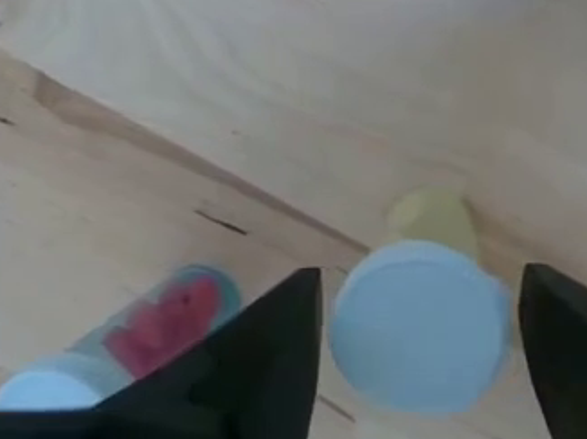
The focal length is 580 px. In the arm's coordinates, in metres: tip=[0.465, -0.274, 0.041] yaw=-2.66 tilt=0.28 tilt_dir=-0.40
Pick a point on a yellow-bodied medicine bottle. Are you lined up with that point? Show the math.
Yellow-bodied medicine bottle: pixel (420, 322)
Where the gripper would land: (420, 290)
Offset right in the image ≈ 0.003 m
Offset up in the image ≈ 0.003 m
Image right, in the arm's axes = (cos(yaw), sin(yaw)) = (cos(-2.66), sin(-2.66)) = (-0.886, -0.463)
Image up, in the arm's axes = (-sin(yaw), cos(yaw)) = (0.463, -0.886)
Move = offset right × image right + offset up × image up = 0.003 × (-0.886, -0.463) + 0.003 × (0.463, -0.886) = (-0.001, -0.004) m
Goal = tip + move = (0.465, -0.274) + (-0.001, -0.004) = (0.464, -0.278) m
Distance to move = √((-0.001)² + (-0.004)²) = 0.004 m
Lined up (within 0.02 m)? 0.004 < 0.02, so yes
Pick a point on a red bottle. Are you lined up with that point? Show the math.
Red bottle: pixel (137, 337)
Where the gripper would land: (420, 290)
Offset right in the image ≈ -0.054 m
Offset up in the image ≈ -0.011 m
Image right, in the arm's axes = (cos(yaw), sin(yaw)) = (cos(-2.66), sin(-2.66)) = (-0.886, -0.463)
Image up, in the arm's axes = (-sin(yaw), cos(yaw)) = (0.463, -0.886)
Move = offset right × image right + offset up × image up = -0.054 × (-0.886, -0.463) + (-0.011) × (0.463, -0.886) = (0.043, 0.035) m
Goal = tip + move = (0.465, -0.274) + (0.043, 0.035) = (0.508, -0.239) m
Distance to move = √(0.043² + 0.035²) = 0.055 m
Lined up (within 0.02 m)? 0.055 ≥ 0.02, so no
